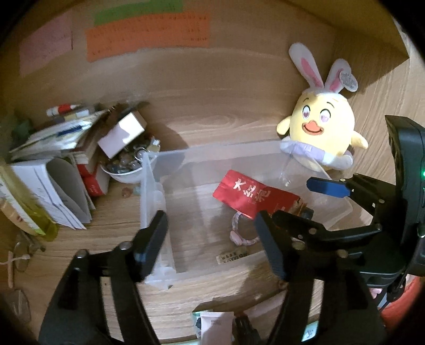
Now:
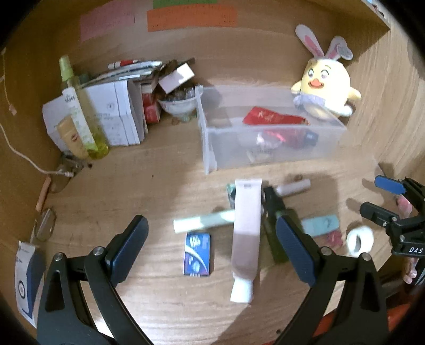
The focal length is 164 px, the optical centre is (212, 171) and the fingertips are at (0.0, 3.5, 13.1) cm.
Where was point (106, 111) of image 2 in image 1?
[39, 194]
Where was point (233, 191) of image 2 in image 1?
[198, 321]
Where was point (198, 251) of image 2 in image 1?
out of view
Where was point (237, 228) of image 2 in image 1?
out of view
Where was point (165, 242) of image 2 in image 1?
out of view
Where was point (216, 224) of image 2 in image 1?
out of view
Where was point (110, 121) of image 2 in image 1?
[47, 204]
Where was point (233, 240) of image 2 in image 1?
out of view
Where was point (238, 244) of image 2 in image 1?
out of view
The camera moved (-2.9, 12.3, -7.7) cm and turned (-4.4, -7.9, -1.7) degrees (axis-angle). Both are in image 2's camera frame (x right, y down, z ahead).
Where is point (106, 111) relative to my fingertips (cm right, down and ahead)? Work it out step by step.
Match in image 1: (39, 194)
Lens distortion: too large to triangulate
Depth ~ 23.6 cm
Right of the camera ~ -19.2 cm
Down from the camera ~ -11.0 cm
From the fingertips = (right, down, depth) - fingertips = (-19.2, -11.0, 23.6) - (0.0, 3.5, 13.1) = (-19.2, -14.5, 10.5) cm
Between the fingers? no
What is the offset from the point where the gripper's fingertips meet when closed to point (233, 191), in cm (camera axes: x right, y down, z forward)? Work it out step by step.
Match in image 1: (198, 321)
Lens distortion: too large to triangulate
Depth ~ 20.8 cm
Right of the camera = (x - centre x) * depth / focal length = (233 - 212) * 20.8 / 164 = 2.7 cm
Down from the camera = (y - centre y) * depth / focal length = (191 - 171) * 20.8 / 164 = 2.5 cm
From the fingertips = (right, down, depth) - fingertips = (2.7, 2.5, 20.8) - (0.0, 3.5, 13.1) = (2.7, -1.0, 7.7) cm
Between the fingers? no
